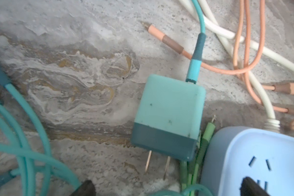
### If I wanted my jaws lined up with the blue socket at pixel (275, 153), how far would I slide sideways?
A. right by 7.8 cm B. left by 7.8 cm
A

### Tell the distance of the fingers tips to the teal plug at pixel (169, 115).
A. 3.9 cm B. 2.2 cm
A

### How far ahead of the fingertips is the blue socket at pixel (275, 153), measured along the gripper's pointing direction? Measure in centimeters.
2.5 cm.

